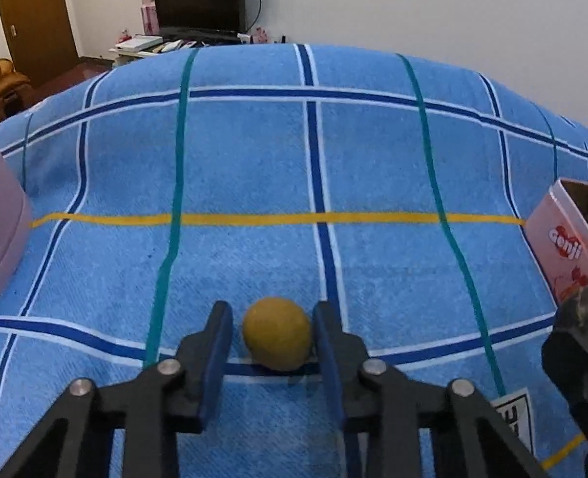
What is the distance between the camera and pixel (101, 197)? [cm] No need to be exact. 16 centimetres.
what depth is pixel (381, 233) at
[cm] No need to be exact. 16 centimetres.
Compute the depth of pixel (437, 89) in camera coordinates. [cm] No need to be exact. 18 centimetres.
Check whether pixel (65, 194) lies at a greater depth than pixel (71, 283). Yes.
